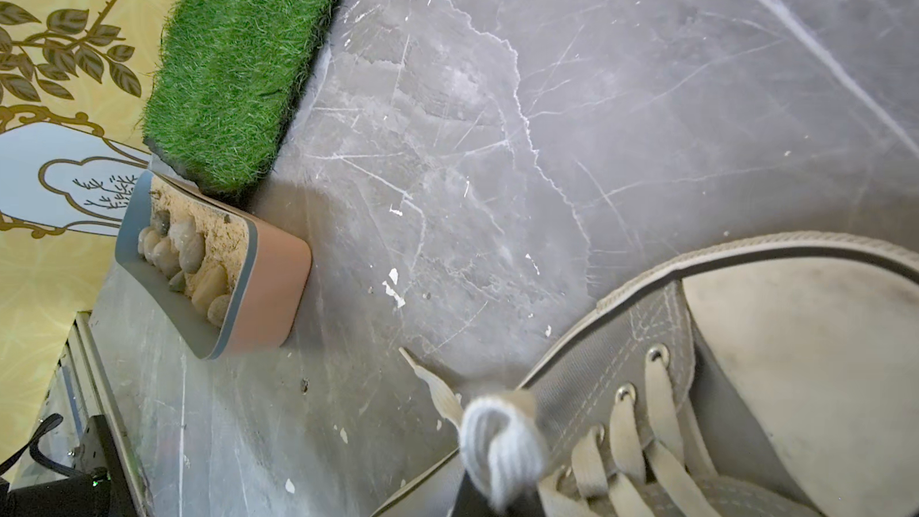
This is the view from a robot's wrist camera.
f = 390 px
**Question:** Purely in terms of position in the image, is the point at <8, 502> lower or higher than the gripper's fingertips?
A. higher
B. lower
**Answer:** B

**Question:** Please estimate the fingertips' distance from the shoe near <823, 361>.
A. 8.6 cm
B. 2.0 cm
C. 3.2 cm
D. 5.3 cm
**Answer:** A

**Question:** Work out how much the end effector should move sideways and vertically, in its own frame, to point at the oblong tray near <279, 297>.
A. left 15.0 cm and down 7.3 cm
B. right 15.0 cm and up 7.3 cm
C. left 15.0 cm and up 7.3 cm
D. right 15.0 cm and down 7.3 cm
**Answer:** A

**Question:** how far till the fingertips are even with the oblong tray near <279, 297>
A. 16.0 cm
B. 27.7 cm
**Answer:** A

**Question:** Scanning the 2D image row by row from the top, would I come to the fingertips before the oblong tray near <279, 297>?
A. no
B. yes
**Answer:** A

